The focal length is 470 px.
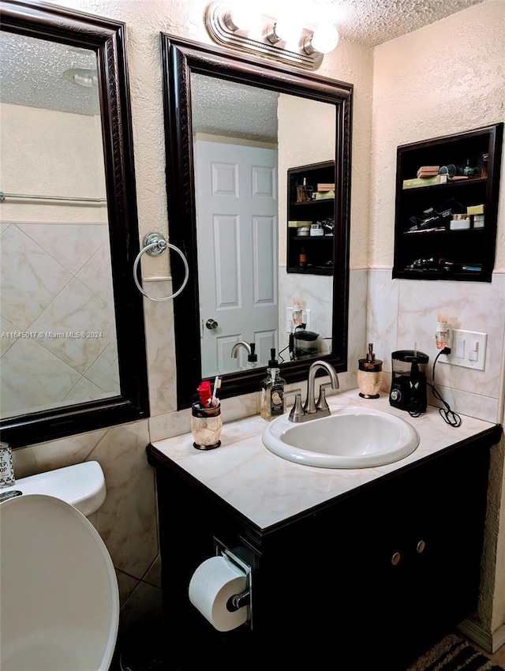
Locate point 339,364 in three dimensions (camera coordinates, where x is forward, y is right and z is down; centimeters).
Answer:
(190, 35, 12)

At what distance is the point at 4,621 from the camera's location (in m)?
0.92

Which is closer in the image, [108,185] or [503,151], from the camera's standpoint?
[108,185]

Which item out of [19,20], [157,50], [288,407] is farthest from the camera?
[288,407]

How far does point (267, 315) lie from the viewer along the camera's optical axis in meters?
1.67

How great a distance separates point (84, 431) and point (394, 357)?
3.59ft

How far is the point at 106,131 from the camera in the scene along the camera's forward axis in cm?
123

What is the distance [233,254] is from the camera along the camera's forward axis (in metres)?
1.55

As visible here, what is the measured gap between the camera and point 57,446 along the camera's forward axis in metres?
1.26

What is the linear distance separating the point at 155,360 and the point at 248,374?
1.16 feet

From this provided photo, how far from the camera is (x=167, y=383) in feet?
4.70

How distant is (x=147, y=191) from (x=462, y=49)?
113 centimetres

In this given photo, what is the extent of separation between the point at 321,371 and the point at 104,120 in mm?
1107

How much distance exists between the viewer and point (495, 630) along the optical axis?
1.67 meters

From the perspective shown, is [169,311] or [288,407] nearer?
[169,311]

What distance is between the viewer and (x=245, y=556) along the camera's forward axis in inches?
43.2

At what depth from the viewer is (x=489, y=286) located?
1.54 metres

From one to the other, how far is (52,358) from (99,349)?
125 mm

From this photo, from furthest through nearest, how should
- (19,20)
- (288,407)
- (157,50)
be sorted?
(288,407), (157,50), (19,20)

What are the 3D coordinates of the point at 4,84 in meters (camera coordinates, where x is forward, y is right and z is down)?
(1.11, -0.58, -0.59)

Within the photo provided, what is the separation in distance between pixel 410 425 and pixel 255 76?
122cm

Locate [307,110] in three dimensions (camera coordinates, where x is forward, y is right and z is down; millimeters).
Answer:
(1665, 193, -792)

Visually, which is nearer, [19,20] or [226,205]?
[19,20]
